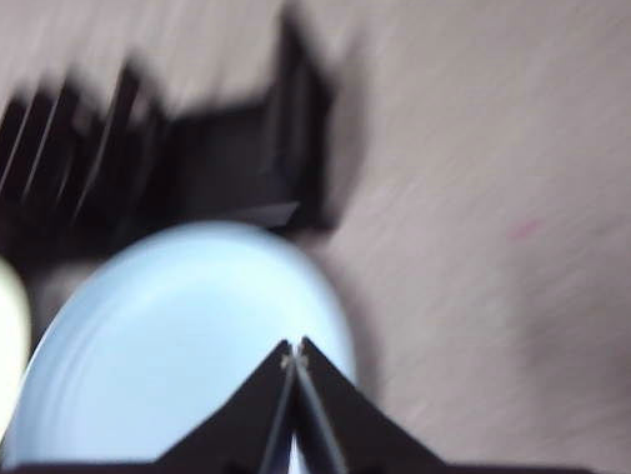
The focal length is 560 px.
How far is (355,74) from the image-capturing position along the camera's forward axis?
386 mm

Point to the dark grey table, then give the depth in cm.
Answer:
(511,196), 30.3 cm

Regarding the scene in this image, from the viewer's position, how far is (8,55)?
571mm

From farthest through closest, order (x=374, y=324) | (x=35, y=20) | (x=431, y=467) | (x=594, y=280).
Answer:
(x=35, y=20)
(x=374, y=324)
(x=594, y=280)
(x=431, y=467)

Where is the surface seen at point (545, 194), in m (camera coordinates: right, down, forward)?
(0.119, -0.022, 0.297)

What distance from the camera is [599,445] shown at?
0.779ft

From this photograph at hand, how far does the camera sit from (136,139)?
1.183ft

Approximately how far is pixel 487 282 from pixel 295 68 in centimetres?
15.4

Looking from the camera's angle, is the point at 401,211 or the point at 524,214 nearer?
the point at 524,214

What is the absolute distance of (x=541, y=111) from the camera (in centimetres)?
32.1

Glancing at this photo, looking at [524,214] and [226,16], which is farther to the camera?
[226,16]

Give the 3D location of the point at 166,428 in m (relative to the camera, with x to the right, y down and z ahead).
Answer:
(-0.082, 0.106, 0.309)

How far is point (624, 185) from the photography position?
0.935 feet

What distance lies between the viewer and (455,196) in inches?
12.38

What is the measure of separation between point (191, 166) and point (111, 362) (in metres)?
0.14

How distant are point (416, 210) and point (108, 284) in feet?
0.65

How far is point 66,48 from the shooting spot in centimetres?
53.8

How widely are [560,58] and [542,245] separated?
12.1cm
